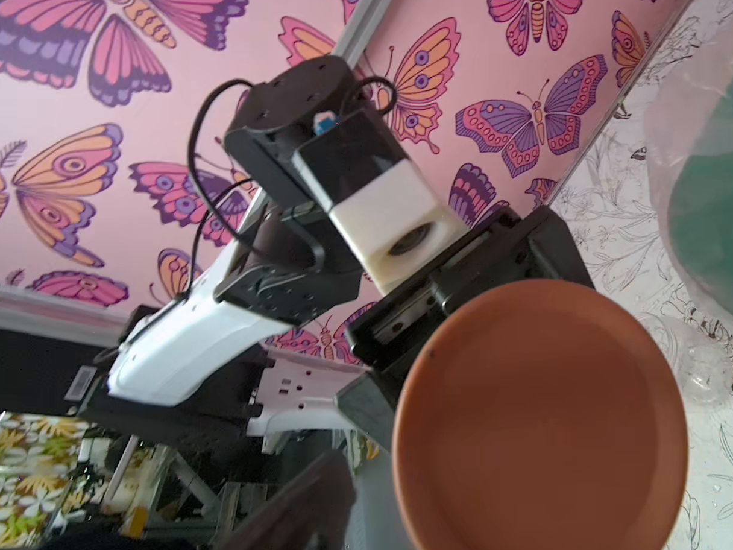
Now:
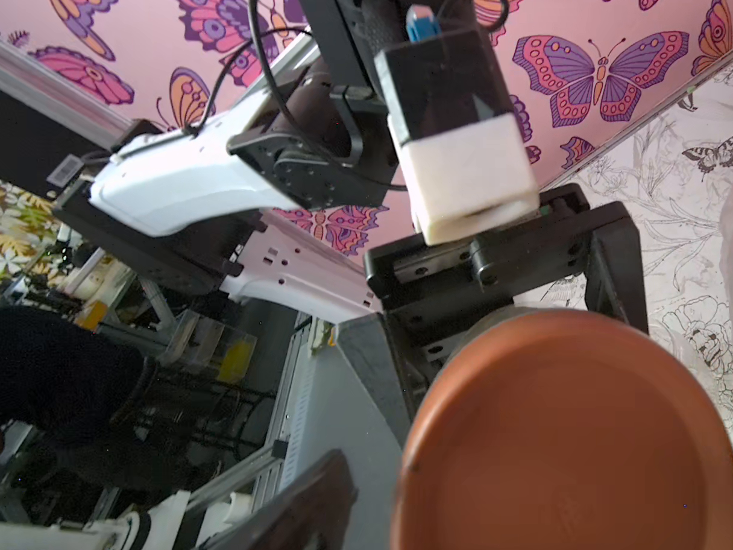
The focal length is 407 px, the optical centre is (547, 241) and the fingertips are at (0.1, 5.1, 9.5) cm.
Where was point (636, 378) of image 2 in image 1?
[561, 314]
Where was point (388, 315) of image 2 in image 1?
[380, 375]
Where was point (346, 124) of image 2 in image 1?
[303, 237]
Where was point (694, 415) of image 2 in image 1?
[617, 328]
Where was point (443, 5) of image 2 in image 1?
[342, 106]
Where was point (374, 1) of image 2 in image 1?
[283, 131]
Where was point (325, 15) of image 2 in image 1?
[254, 157]
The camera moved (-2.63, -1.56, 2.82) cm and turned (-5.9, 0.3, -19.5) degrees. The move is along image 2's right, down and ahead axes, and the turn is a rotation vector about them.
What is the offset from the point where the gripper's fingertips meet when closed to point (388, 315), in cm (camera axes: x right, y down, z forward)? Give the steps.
Same point in image 1: (380, 375)
Lens distortion: small, but non-square pixels can throw off triangulation
Estimated depth: about 15.9 cm
Right of the camera: about -6.2 cm
Down from the camera: about 2.7 cm
Offset = (right, down, depth) - fingertips = (-6.2, 2.7, 15.9) - (0.1, 5.1, 9.5) = (-6.3, -2.4, 6.4) cm
Would closing now pinch that exact spot? no
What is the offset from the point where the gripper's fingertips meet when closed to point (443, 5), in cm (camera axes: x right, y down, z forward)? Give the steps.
Same point in image 1: (342, 106)
Lens distortion: small, but non-square pixels can throw off triangulation
Estimated depth: about 16.2 cm
Right of the camera: about -4.1 cm
Down from the camera: about -8.8 cm
Offset = (right, down, depth) - fingertips = (-4.1, -8.8, 16.2) - (0.1, 5.1, 9.5) = (-4.2, -13.9, 6.7) cm
Would closing now pinch that exact spot? no
